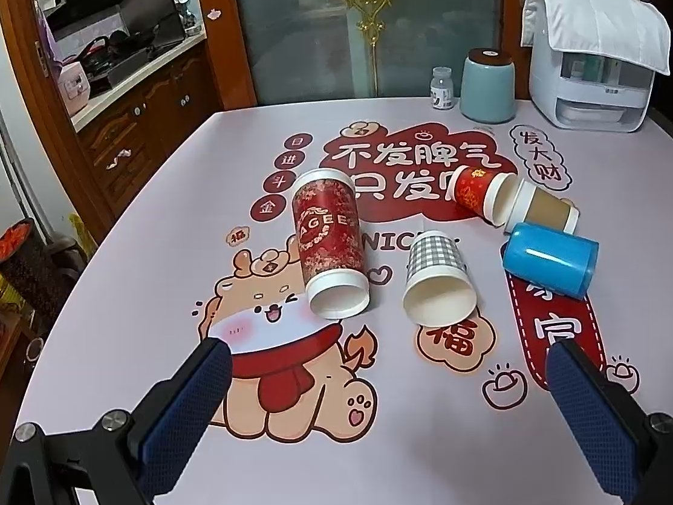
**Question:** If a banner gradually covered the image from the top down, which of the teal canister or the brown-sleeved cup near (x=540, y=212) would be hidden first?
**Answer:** the teal canister

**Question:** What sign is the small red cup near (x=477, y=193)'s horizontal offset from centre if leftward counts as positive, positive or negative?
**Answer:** negative

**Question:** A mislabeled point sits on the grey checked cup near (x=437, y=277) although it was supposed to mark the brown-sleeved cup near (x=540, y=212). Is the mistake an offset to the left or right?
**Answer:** left

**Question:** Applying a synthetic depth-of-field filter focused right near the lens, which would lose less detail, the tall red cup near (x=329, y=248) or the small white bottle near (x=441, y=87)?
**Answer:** the tall red cup

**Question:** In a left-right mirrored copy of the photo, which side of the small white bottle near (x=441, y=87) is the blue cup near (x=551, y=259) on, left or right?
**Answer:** left

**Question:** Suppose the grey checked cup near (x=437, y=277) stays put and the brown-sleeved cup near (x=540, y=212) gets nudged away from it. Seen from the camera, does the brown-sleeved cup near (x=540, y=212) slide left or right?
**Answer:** right

